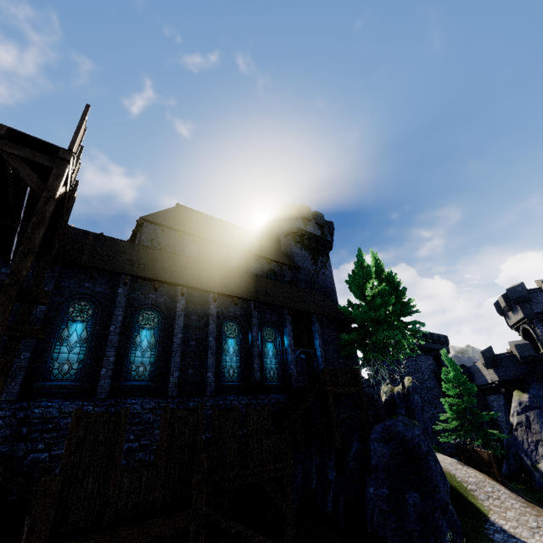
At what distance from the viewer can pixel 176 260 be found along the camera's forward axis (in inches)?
712

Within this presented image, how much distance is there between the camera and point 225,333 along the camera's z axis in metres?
16.9

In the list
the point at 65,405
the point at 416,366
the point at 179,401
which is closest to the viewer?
the point at 65,405

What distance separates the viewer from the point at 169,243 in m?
20.5

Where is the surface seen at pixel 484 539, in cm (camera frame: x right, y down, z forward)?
(1177, 1483, 1504)

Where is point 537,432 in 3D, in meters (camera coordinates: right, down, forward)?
(22.76, 13.76, 23.23)

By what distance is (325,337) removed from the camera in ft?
72.6

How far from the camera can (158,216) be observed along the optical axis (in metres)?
21.0

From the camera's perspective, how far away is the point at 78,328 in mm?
12453

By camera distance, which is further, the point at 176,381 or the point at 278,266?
the point at 278,266

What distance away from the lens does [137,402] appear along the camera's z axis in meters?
12.2

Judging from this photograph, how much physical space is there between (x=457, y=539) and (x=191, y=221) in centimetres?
2718

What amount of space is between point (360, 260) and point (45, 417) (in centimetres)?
2203

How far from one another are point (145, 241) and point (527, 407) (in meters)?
35.8

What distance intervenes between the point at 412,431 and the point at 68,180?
20.4 meters

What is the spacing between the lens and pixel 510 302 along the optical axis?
31125 mm

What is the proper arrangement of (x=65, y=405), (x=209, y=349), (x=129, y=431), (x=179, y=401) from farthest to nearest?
(x=209, y=349)
(x=179, y=401)
(x=129, y=431)
(x=65, y=405)

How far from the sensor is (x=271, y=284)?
22469mm

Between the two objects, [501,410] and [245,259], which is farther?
[501,410]

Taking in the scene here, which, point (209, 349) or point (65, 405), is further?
point (209, 349)

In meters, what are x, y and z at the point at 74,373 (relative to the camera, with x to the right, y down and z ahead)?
(-8.50, 4.41, 11.70)

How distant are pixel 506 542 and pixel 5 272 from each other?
92.3 ft

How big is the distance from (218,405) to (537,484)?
88.7ft
